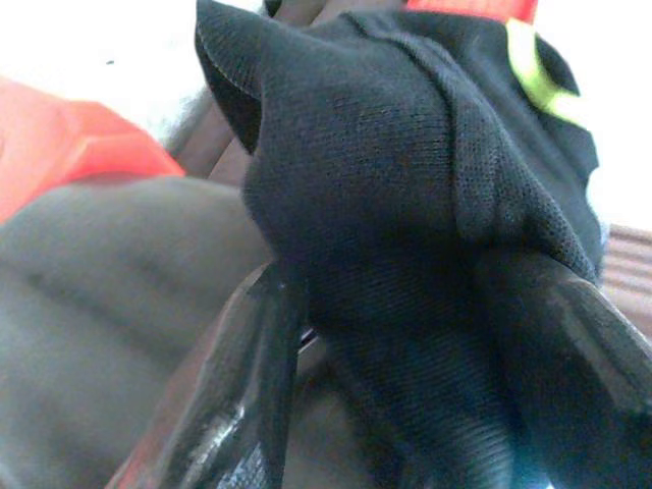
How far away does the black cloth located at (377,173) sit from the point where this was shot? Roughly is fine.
9 cm.

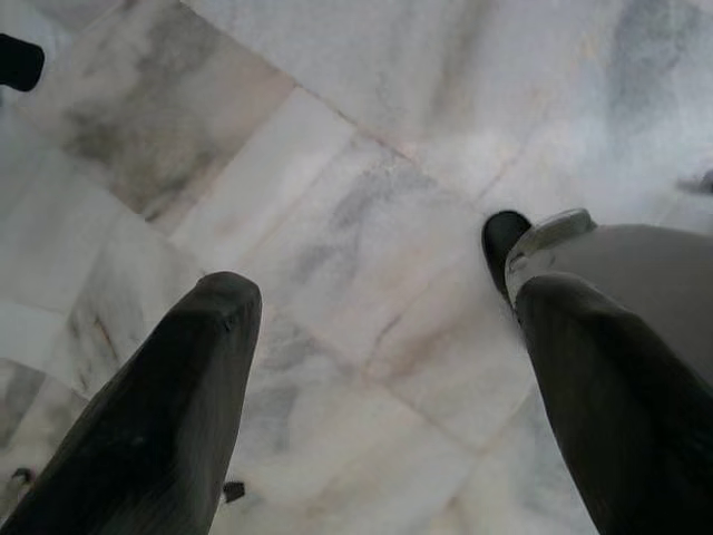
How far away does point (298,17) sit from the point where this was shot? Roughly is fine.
62 cm.

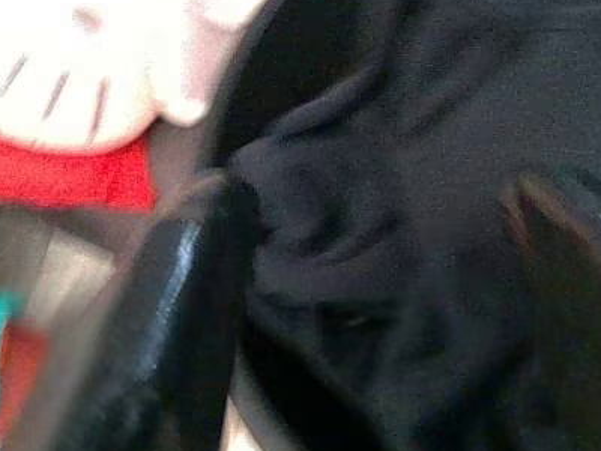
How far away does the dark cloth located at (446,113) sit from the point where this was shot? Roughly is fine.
16 cm.

